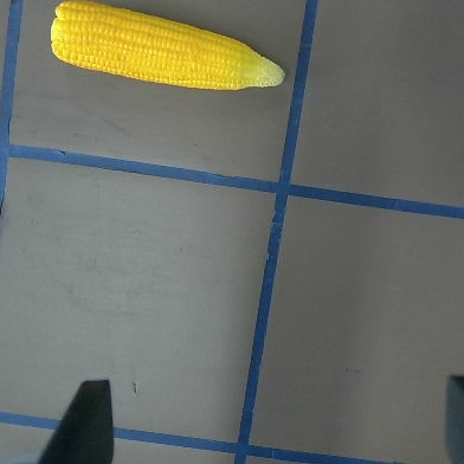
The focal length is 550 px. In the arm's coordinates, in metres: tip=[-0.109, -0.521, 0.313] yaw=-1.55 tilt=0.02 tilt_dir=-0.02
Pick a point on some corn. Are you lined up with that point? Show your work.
Corn: pixel (98, 37)
Where the gripper would land: (246, 227)
Offset right in the picture ≈ -0.112 m
Offset up in the picture ≈ 0.153 m
Picture right, in the arm's axes = (cos(yaw), sin(yaw)) = (cos(-1.55), sin(-1.55)) = (0.021, -1.000)
Picture up, in the arm's axes = (-sin(yaw), cos(yaw)) = (1.000, 0.021)
Move = offset right × picture right + offset up × picture up = -0.112 × (0.021, -1.000) + 0.153 × (1.000, 0.021) = (0.151, 0.115) m
Target = tip + move = (-0.109, -0.521) + (0.151, 0.115) = (0.042, -0.406) m
Distance to move = √(0.151² + 0.115²) = 0.190 m
Lined up (within 0.02 m)? 0.190 ≥ 0.02, so no
